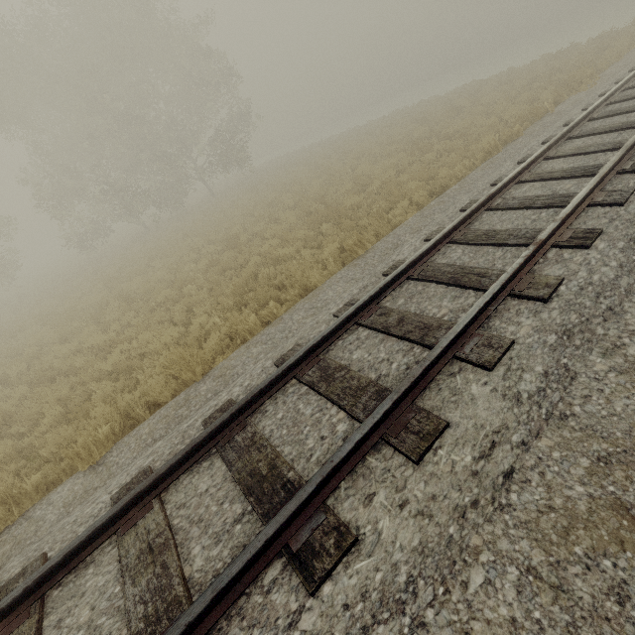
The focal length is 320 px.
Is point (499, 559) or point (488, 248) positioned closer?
point (499, 559)

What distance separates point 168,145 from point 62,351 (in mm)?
23014

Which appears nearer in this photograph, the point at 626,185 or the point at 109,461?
the point at 109,461

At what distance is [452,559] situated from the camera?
222 centimetres

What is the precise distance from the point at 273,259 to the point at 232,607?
7.97m

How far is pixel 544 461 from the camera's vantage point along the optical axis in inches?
98.7

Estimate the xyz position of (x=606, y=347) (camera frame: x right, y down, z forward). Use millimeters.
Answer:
(2808, 294, 3082)

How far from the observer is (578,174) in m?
5.75

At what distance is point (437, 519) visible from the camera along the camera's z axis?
238 cm

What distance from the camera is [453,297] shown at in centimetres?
435

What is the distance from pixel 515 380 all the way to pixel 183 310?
27.9ft

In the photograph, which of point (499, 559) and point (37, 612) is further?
point (37, 612)

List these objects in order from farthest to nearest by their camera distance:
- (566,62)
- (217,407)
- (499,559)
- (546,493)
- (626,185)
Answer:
1. (566,62)
2. (626,185)
3. (217,407)
4. (546,493)
5. (499,559)

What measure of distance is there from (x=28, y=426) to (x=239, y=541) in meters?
7.45

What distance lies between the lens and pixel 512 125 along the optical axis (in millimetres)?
11711

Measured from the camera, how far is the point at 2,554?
3.89 m

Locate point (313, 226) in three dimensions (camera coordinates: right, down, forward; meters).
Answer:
(-0.16, -3.18, 11.11)

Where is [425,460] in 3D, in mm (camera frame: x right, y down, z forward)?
(919, 1224, 2711)

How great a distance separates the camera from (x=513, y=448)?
103 inches

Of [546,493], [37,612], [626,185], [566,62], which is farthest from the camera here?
[566,62]

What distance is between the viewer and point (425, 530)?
2.35m

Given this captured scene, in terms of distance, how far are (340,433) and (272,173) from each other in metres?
28.2
